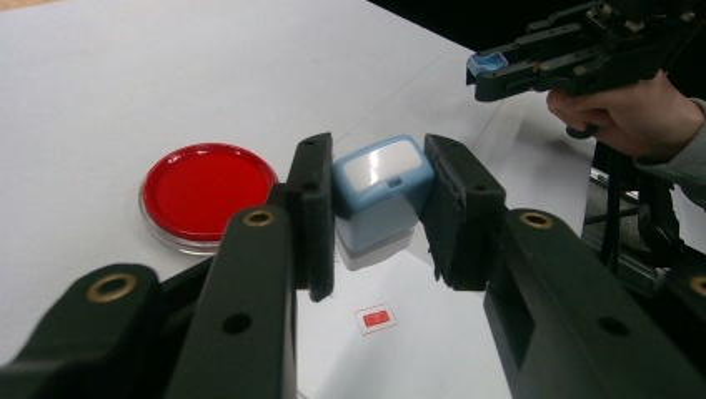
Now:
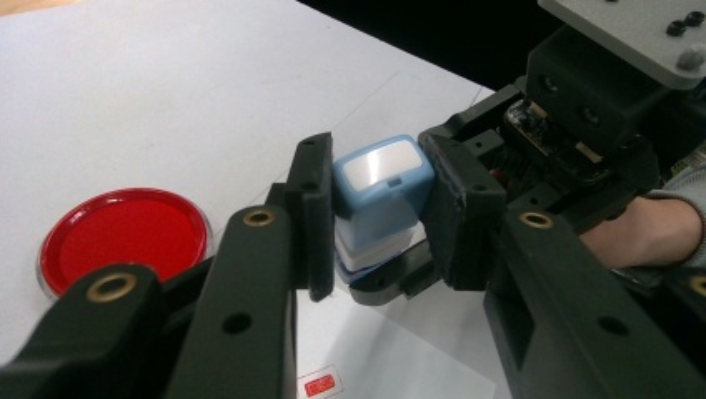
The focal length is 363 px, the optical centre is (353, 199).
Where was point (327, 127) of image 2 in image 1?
[373, 104]
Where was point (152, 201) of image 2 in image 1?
[228, 155]
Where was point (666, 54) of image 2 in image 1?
out of view
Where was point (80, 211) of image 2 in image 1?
[170, 159]
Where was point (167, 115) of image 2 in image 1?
[232, 85]
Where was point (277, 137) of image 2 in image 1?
[330, 109]
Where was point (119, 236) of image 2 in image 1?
[203, 182]
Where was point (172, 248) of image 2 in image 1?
[247, 194]
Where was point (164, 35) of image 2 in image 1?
[225, 15]
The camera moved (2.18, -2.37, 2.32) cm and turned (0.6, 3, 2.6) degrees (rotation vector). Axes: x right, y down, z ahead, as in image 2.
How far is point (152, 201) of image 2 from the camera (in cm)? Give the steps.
Match in image 1: (228, 155)
Lens distortion: small
With the camera's turn undone = (228, 155) rotated by (-0.6, -3, -2.6) degrees = (205, 164)
Parallax in x = 205 - 152 = 53 px
Pixels from centre = 205 - 353 = -148 px
Depth = (focal length * move right - pixels from centre * move ahead) / parallax = (363 * 2.18 - (-148) * 2.32) / 53 = (791.34 - (-343.36)) / 53 = 1134.7 / 53 = 21.4 cm
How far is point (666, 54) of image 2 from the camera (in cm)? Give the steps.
Match in image 1: out of view, so can't triangulate
Depth by eye ≈ 9.8 cm
